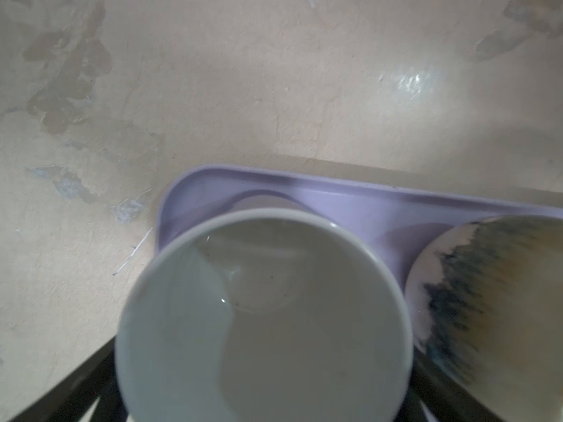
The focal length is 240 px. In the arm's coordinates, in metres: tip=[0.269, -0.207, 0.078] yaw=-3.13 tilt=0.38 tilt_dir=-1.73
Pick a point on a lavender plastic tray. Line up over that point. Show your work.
Lavender plastic tray: pixel (396, 217)
Going straight down, the gripper lands at: (251, 275)
Offset right in the image: about 0.094 m
Offset up in the image: about 0.037 m
Image right, in the arm's axes = (cos(yaw), sin(yaw)) = (cos(-3.13), sin(-3.13)) = (-1.000, -0.012)
Image up, in the arm's axes = (-sin(yaw), cos(yaw)) = (0.012, -1.000)
Move = offset right * image right + offset up * image up = 0.094 * (-1.000, -0.012) + 0.037 * (0.012, -1.000) = (-0.094, -0.038) m
New position = tip + move = (0.269, -0.207) + (-0.094, -0.038) = (0.175, -0.245) m
Length of the move = sqrt((-0.094)^2 + (-0.038)^2) = 0.101 m
Already lined up (within 0.02 m)? 0.101 >= 0.02, so no
